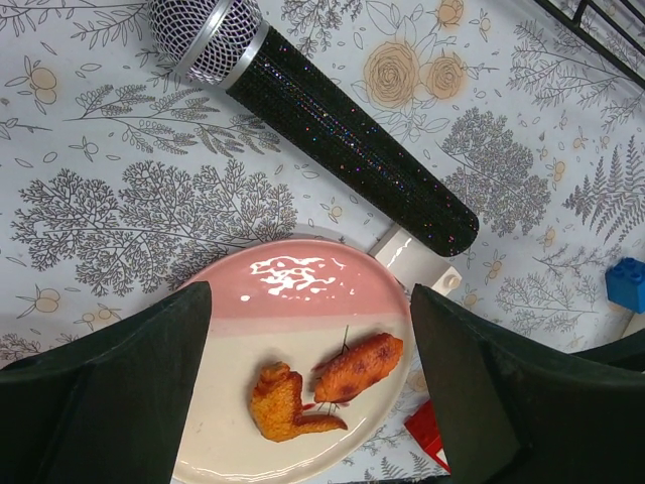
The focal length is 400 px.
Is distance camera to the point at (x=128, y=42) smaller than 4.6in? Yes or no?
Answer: no
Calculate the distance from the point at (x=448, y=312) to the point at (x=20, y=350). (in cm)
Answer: 24.0cm
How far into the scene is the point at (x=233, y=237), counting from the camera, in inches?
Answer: 9.8in
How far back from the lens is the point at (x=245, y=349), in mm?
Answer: 273mm
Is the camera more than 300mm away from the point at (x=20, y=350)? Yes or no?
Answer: no
